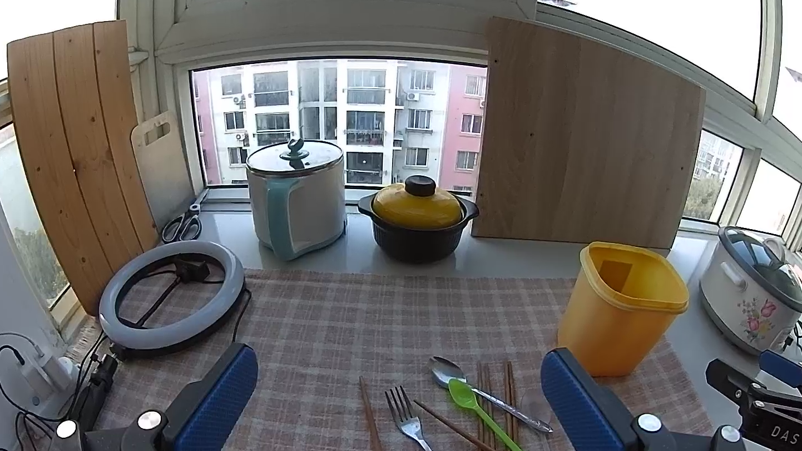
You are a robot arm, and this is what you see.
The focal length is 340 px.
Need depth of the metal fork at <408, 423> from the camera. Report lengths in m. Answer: roughly 0.325 metres
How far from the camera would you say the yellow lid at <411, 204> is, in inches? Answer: roughly 20.8 inches
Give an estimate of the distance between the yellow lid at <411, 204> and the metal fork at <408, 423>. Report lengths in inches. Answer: roughly 12.7 inches
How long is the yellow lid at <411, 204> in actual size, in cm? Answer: roughly 14.2 centimetres
